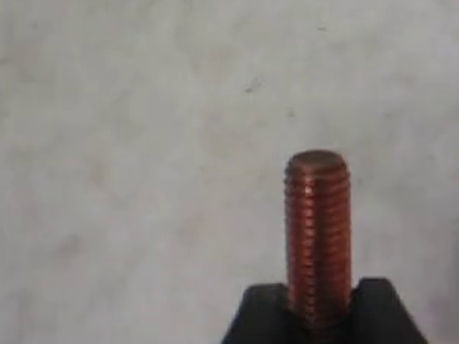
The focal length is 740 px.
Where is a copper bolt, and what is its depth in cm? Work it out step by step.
Pixel: (316, 175)
Opposite edges: (318, 151), (318, 341)
Size in pixels = 341 - 151 = 190 px
True size ≈ 2.6 cm
Depth = focal length * true size / size in pixels = 740 * 2.6 / 190 = 10.1 cm
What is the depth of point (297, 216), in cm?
9.8
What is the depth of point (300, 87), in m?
0.166
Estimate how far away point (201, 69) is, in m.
0.168
